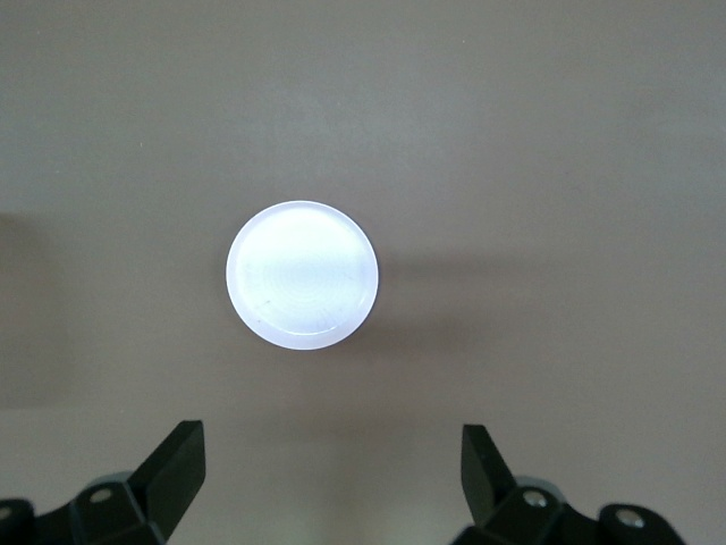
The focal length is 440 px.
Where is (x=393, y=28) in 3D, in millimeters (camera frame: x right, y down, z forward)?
(31, -282, 501)

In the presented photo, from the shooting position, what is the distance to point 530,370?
579 mm

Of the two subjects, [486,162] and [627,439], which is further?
[627,439]

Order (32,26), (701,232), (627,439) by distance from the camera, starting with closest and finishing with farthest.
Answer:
1. (32,26)
2. (701,232)
3. (627,439)

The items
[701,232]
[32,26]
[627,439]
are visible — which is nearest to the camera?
[32,26]

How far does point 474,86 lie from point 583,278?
274 mm

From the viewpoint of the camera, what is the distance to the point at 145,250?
21.52 inches

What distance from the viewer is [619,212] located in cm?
54.2

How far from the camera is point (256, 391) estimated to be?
1.911ft

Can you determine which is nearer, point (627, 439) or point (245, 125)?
point (245, 125)

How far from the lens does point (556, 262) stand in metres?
0.553

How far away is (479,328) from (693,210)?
0.994 ft

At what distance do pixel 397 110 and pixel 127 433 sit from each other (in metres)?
0.552

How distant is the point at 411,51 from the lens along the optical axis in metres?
0.506

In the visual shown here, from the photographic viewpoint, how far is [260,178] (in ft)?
1.744

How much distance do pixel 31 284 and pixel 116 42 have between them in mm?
317

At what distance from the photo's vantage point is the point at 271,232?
0.538m

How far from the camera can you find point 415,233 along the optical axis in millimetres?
545

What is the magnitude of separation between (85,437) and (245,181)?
416mm

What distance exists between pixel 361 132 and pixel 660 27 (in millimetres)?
365

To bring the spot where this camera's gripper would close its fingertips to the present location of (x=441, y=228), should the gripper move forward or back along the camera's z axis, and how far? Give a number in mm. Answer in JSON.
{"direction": "forward", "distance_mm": 380}

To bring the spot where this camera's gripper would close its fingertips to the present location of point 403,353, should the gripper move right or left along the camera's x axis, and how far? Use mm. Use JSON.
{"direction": "right", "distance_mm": 60}

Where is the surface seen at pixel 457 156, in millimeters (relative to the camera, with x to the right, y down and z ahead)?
(111, -142, 528)

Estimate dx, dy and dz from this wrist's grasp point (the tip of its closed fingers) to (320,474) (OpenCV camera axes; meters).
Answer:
(-0.052, 0.217, 0.442)

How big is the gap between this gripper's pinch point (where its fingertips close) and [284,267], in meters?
0.400

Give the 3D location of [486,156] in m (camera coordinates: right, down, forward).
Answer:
(0.145, -0.142, 0.528)

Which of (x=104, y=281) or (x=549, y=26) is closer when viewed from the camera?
(x=549, y=26)
